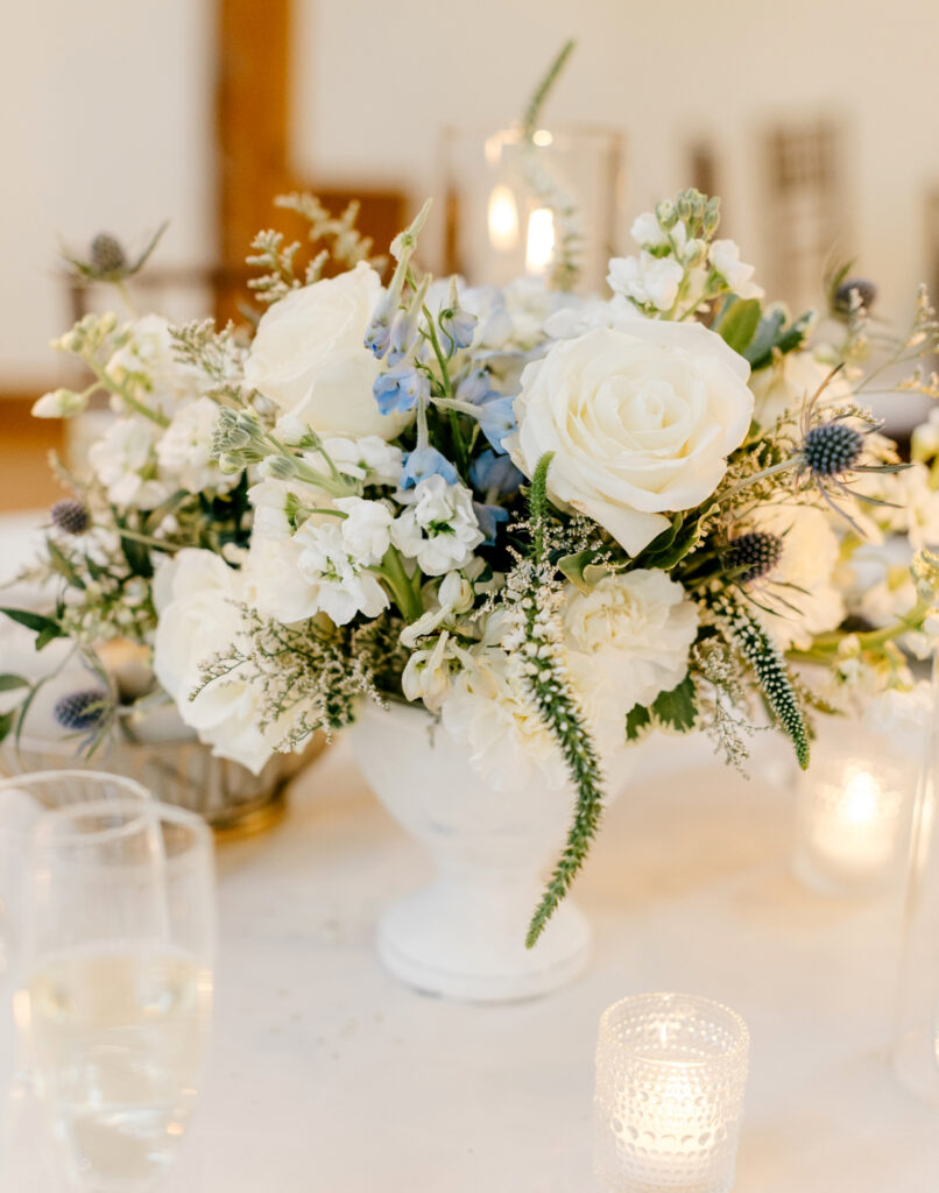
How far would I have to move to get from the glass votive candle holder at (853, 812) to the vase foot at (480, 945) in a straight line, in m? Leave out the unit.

0.200

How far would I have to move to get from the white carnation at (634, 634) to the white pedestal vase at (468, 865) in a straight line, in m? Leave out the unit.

0.148

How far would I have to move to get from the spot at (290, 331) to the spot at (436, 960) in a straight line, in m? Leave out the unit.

0.277

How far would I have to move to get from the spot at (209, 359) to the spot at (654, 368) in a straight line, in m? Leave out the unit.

0.193

